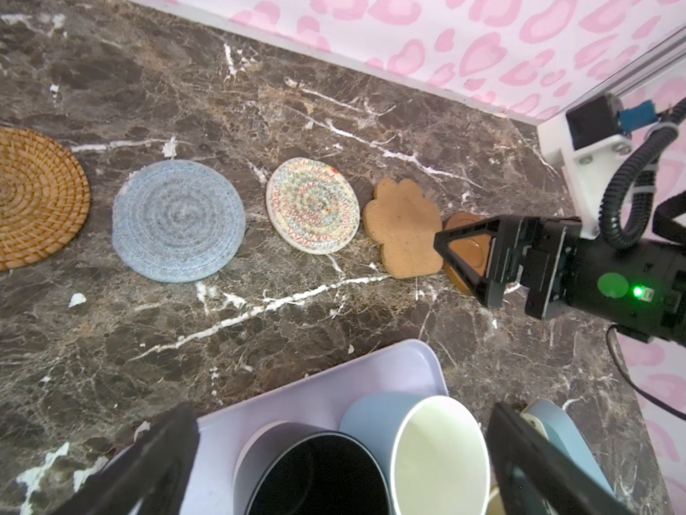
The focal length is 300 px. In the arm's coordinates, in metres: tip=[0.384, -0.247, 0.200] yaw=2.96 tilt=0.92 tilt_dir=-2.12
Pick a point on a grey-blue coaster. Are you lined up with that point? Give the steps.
Grey-blue coaster: at (178, 218)
Spot straight below the gripper: (239, 391)
Offset right in the image ≈ -0.068 m
Offset up in the image ≈ 0.132 m
Image right, in the arm's axes = (cos(yaw), sin(yaw)) = (cos(2.96), sin(2.96)) = (-0.984, 0.181)
Image up, in the arm's axes = (-sin(yaw), cos(yaw)) = (-0.181, -0.984)
Move = offset right * image right + offset up * image up = -0.068 * (-0.984, 0.181) + 0.132 * (-0.181, -0.984) = (0.043, -0.142) m
Target = tip + move = (0.384, -0.247) + (0.043, -0.142) = (0.427, -0.389) m
Distance to move = sqrt(0.043^2 + (-0.142)^2) = 0.148 m
Lined up (within 0.02 m)? 0.148 >= 0.02, so no
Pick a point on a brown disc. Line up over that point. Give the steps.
Brown disc: at (5, 190)
Spot straight below the gripper: (239, 391)
Offset right in the image ≈ -0.182 m
Offset up in the image ≈ 0.131 m
Image right, in the arm's axes = (cos(yaw), sin(yaw)) = (cos(2.96), sin(2.96)) = (-0.984, 0.181)
Image up, in the arm's axes = (-sin(yaw), cos(yaw)) = (-0.181, -0.984)
Move = offset right * image right + offset up * image up = -0.182 * (-0.984, 0.181) + 0.131 * (-0.181, -0.984) = (0.155, -0.162) m
Target = tip + move = (0.384, -0.247) + (0.155, -0.162) = (0.539, -0.409) m
Distance to move = sqrt(0.155^2 + (-0.162)^2) = 0.224 m
Lined up to begin with (within 0.02 m)? 0.224 >= 0.02, so no
